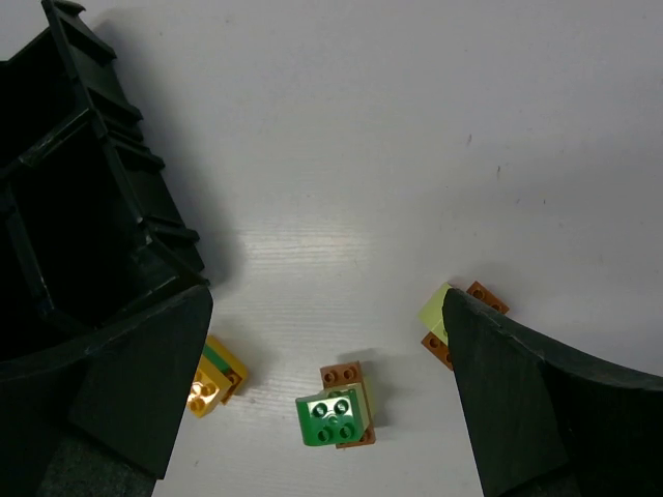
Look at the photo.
What's the along-axis gap between the gripper tips and the small yellow-green square plastic brick at (431,311), in cm? Answer in a sentence. In the pointing direction, the distance still to close between the jaws and the small yellow-green square plastic brick at (431,311) is 6.7 cm.
How far are you from the green block at (329,414)? Measure from the fingertips. Answer in cm. Answer in a sentence. Measured from the fingertips, the green block at (329,414) is 17.2 cm away.
Tell me the sideways offset of the small yellow-green square plastic brick at (431,311) relative to the end effector. Answer in cm. Answer in a sentence. Seen from the wrist camera, the small yellow-green square plastic brick at (431,311) is offset from the fingertips by 6.9 cm right.
